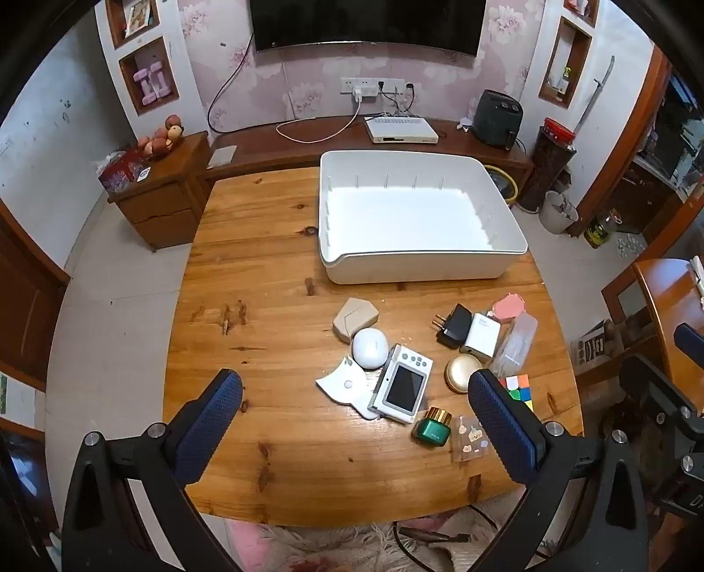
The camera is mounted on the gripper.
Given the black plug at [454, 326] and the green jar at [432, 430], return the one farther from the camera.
The black plug
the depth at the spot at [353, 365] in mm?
324 millimetres
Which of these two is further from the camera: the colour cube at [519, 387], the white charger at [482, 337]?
The white charger
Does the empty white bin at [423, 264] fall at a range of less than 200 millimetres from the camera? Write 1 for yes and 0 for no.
0
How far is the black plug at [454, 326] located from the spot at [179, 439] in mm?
343 millimetres
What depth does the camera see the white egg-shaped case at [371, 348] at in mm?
330 millimetres
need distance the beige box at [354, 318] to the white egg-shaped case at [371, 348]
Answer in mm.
45 millimetres
